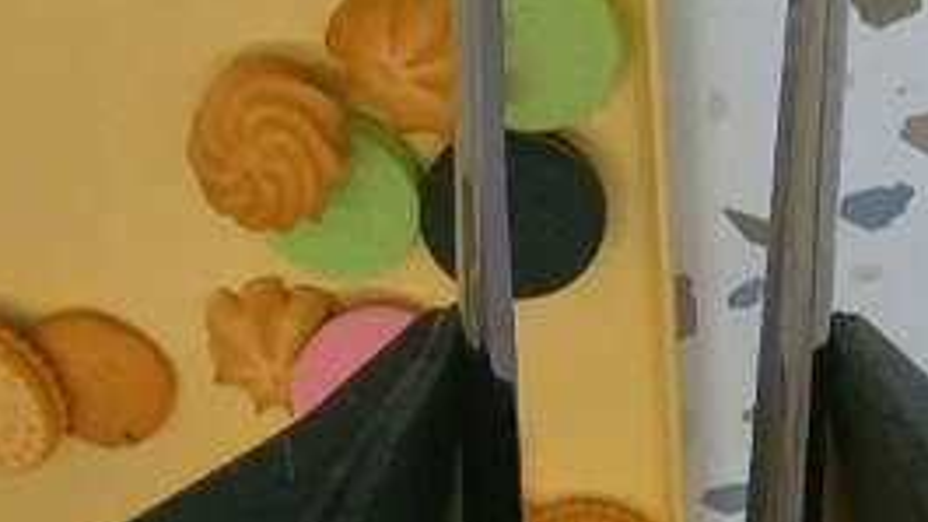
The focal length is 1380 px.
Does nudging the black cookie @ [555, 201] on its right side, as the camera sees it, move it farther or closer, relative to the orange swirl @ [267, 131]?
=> Closer
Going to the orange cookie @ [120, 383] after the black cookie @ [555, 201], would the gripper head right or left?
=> Left
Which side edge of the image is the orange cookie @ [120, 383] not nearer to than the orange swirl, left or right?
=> Right
